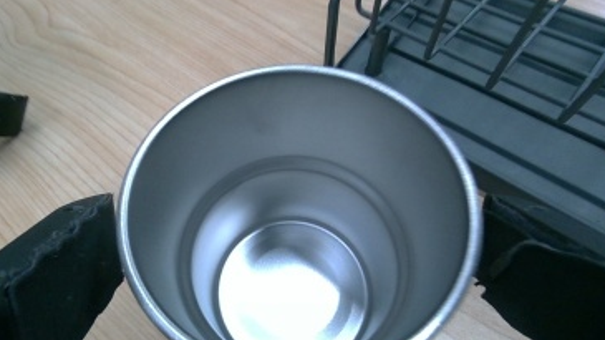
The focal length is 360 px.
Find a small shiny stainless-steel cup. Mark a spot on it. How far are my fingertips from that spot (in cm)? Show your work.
Where the fingertips would meet: at (293, 203), depth: about 11.2 cm
Small shiny stainless-steel cup: at (300, 228), depth: about 14.2 cm
Ahead = object depth - fingertip depth = 14.2 - 11.2 = 3.0 cm
Right of the fingertips: about 0.5 cm
Down from the fingertips: about 1.1 cm
Straight-line distance = sqrt(ahead^2 + right^2 + down^2) = sqrt(3.0^2 + 0.5^2 + 1.1^2) = 3.2 cm
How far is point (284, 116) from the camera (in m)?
0.111
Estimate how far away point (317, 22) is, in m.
0.242
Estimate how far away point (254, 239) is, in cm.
14.3
